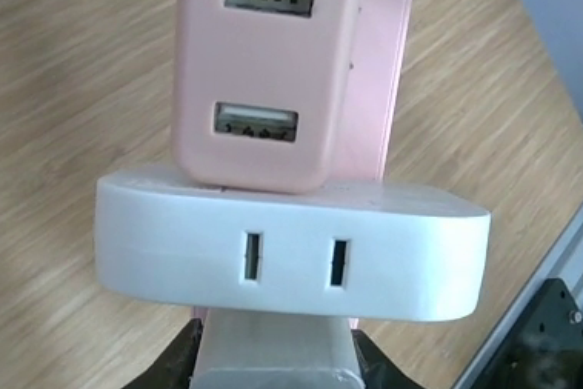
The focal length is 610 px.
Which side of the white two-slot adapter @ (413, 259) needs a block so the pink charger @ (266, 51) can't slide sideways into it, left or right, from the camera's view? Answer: Left.
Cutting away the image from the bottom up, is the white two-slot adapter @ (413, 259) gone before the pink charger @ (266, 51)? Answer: Yes.
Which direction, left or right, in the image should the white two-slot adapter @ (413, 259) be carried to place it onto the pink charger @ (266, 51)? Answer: Left.
